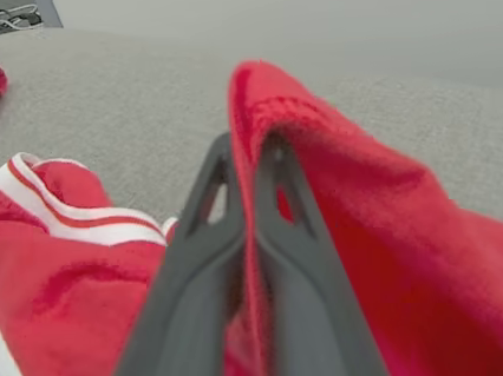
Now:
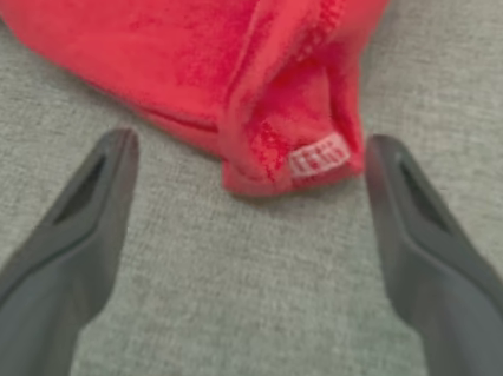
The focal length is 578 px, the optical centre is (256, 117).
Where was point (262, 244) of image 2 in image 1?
out of view
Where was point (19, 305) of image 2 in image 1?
on the gripper
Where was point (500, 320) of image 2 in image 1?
on the gripper
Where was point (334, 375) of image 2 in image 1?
out of view
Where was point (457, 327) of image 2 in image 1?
on the gripper
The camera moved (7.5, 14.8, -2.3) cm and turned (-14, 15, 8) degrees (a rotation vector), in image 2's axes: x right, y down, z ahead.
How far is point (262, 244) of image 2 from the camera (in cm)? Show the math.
Same point in image 1: out of view, so can't triangulate
Depth ~ 12.1 cm
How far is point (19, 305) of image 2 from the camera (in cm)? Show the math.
Same point in image 1: it moves with the camera, so can't triangulate
Depth ~ 6.9 cm
